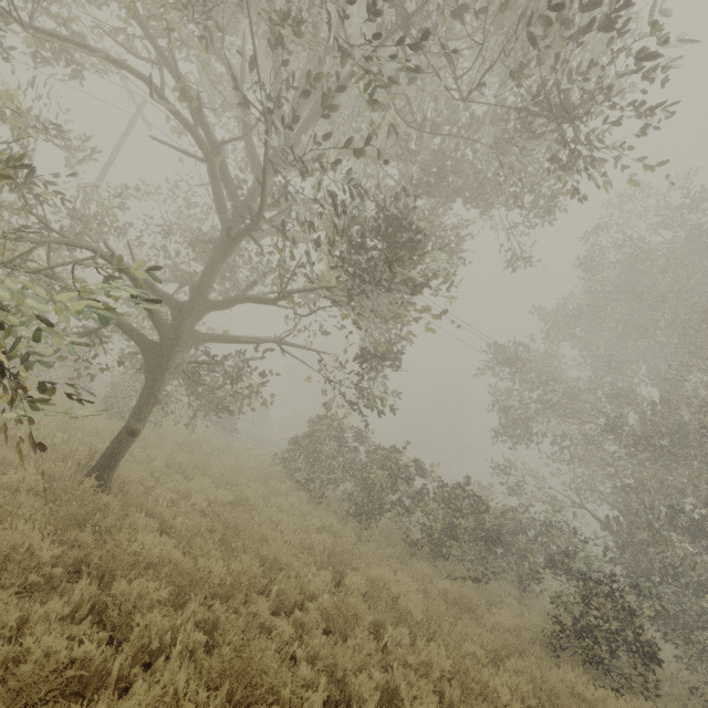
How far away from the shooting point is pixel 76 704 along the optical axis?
3066 mm

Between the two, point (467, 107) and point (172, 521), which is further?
point (467, 107)

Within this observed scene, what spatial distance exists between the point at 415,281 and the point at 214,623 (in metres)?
5.91

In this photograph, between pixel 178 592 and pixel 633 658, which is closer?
pixel 178 592

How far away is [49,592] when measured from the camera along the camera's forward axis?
415cm

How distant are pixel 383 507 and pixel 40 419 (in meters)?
9.95

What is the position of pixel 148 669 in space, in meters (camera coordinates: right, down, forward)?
(-2.14, 3.29, 3.69)

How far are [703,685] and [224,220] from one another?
56.1 ft

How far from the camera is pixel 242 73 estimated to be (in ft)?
23.9

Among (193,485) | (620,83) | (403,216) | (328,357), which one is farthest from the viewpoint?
(328,357)

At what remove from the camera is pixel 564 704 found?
5.56 m

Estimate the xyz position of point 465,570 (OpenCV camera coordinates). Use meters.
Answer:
(3.77, 7.33, 12.00)

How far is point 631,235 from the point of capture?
43.1 feet

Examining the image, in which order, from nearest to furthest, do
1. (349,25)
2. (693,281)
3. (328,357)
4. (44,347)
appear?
(349,25) < (693,281) < (44,347) < (328,357)

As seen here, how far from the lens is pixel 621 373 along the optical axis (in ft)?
49.2

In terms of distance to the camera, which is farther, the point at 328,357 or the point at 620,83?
the point at 328,357

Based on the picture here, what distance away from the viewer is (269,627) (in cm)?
493

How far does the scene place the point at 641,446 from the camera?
9758 millimetres

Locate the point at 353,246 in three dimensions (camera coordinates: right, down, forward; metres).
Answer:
(-0.01, -1.72, 5.64)

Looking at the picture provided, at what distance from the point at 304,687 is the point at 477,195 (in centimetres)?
980

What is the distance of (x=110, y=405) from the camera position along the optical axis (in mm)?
12992

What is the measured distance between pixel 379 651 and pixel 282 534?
3.34m

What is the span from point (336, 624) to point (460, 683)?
196cm
